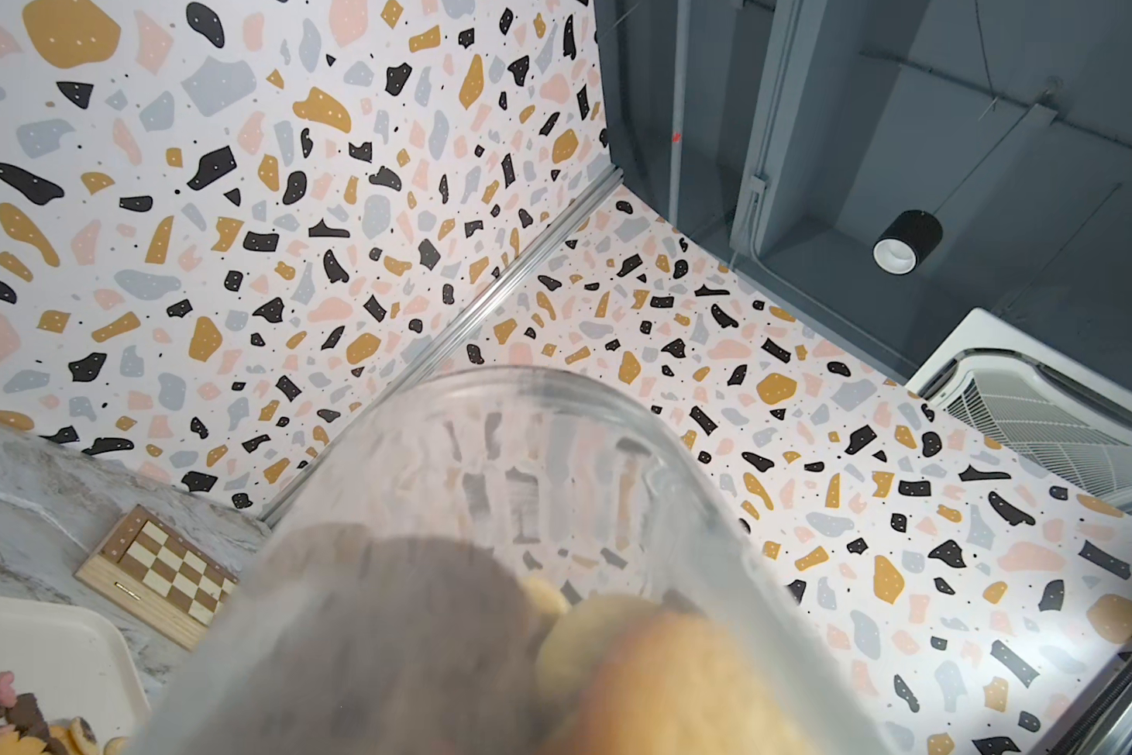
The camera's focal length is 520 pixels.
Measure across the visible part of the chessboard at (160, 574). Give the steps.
Physical span ≈ 9.8 cm
Edge pixels: (132, 614), (185, 540)
Span in the image = sqrt((185 - 132)^2 + (614 - 540)^2) = 91 px
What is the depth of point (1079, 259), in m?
2.183
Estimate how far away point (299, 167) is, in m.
0.644
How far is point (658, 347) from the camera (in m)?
0.936
